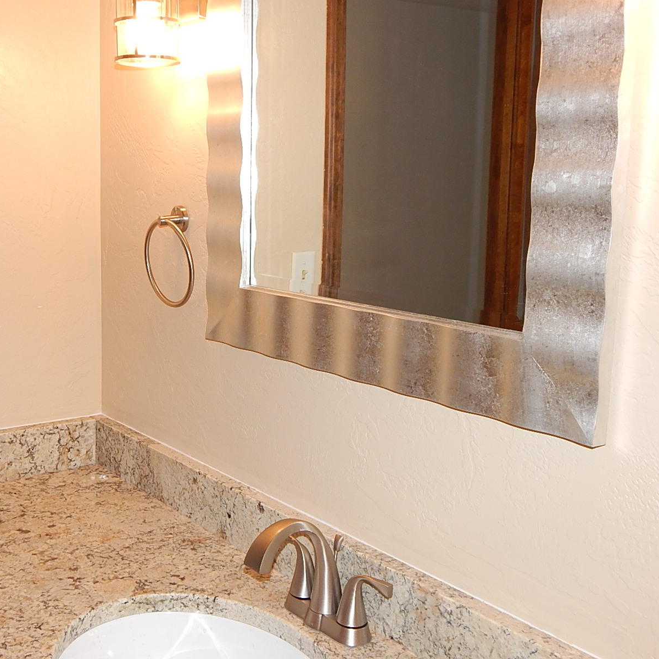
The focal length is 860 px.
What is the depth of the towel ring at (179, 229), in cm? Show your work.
Edge pixels: (172, 208), (183, 306)
Physical size ≈ 17.6 cm
Apparent size = √((183 − 172)² + (306 − 208)²) = 99 px
Distance from the camera = focal length × physical size / apparent size = 860 × 17.6 / 99 = 152.9 cm
